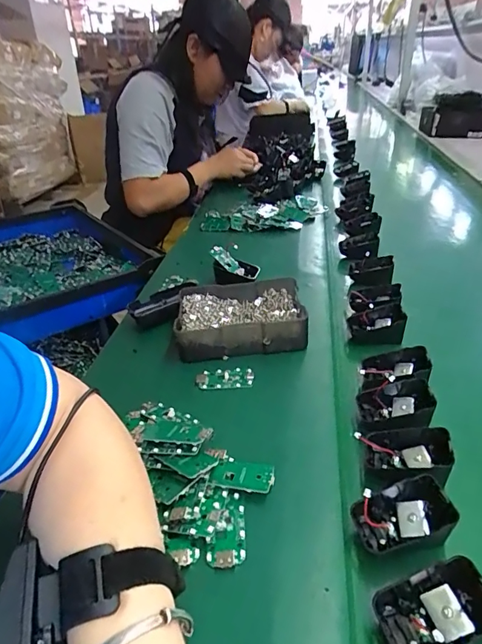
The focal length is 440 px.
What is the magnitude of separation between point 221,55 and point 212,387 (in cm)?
98.2

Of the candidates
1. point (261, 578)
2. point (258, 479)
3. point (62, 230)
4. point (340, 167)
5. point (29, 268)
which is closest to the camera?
point (261, 578)

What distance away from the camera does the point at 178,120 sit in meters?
1.15

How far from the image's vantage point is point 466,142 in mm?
1658

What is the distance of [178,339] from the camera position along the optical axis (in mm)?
540

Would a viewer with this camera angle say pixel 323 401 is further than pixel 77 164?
No

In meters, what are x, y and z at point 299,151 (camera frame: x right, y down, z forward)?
(0.172, -0.499, 1.307)

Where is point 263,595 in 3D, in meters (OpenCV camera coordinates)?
(0.016, 0.189, 0.307)

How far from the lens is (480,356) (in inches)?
37.84

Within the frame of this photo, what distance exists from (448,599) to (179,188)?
3.044 feet

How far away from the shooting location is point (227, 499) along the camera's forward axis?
37.0cm

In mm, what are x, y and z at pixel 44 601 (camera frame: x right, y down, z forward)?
(-111, 157, 250)

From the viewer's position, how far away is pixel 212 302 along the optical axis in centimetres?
61.2

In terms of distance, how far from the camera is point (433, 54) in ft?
7.56

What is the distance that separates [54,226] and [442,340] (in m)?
0.99

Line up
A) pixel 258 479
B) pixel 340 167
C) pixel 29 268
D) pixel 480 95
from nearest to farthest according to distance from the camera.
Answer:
pixel 258 479 → pixel 29 268 → pixel 340 167 → pixel 480 95

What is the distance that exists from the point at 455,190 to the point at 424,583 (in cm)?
114.4

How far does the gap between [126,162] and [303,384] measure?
73.2 cm

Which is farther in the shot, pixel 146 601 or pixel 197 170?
pixel 197 170

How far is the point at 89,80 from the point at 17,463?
105.1 cm

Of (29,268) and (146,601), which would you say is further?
(29,268)

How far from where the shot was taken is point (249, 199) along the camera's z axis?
108.9cm

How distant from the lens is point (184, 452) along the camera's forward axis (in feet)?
1.28
